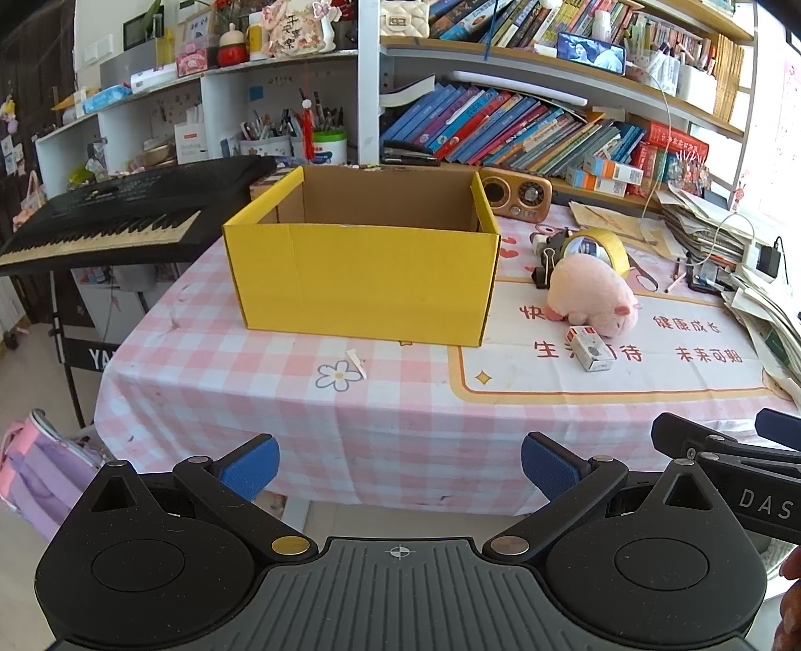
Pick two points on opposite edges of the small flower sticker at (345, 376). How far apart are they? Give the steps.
True size ≈ 3.9 cm
Opposite edges: (318, 371), (361, 379)
Apparent size = √((361 - 318)² + (379 - 371)²) = 44 px
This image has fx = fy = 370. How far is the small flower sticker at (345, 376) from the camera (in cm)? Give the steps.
Depth = focal length × true size / apparent size = 370 × 3.9 / 44 = 32.8 cm
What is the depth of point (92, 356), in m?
0.892
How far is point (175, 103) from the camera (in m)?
0.843
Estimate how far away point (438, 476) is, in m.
0.354
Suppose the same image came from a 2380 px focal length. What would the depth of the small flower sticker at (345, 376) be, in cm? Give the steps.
Depth = focal length × true size / apparent size = 2380 × 3.9 / 44 = 211.0 cm
